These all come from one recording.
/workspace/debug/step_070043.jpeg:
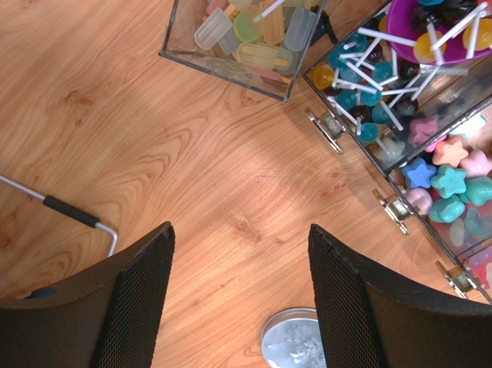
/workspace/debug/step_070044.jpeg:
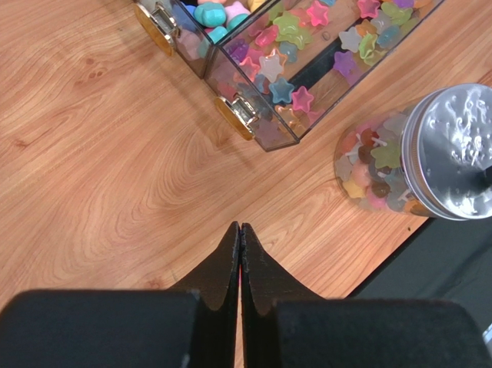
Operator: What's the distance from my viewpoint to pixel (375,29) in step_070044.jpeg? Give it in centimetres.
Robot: approximately 29.8 cm
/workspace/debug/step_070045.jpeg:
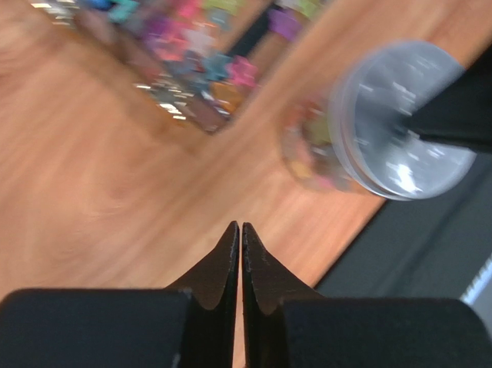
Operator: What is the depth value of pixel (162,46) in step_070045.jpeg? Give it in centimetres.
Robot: approximately 22.3 cm
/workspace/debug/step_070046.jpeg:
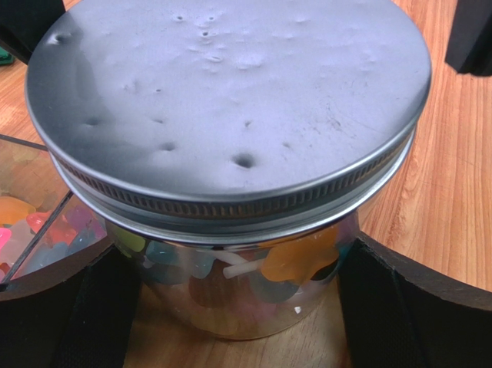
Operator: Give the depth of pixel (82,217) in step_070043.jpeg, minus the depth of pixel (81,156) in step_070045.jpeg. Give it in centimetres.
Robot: 7.8 cm
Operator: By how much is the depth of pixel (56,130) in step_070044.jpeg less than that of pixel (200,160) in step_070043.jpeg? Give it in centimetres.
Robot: 4.0 cm
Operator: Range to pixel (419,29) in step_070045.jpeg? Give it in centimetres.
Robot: approximately 29.6 cm
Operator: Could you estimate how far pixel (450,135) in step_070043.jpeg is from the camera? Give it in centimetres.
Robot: approximately 24.2 cm
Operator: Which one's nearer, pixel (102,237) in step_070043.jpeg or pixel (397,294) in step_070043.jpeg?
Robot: pixel (397,294) in step_070043.jpeg
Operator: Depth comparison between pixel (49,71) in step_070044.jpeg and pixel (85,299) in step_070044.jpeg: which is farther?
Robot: pixel (49,71) in step_070044.jpeg
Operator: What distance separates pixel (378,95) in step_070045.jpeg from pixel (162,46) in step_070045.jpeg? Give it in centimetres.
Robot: approximately 14.3 cm
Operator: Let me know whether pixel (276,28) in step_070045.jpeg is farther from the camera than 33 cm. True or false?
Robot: false
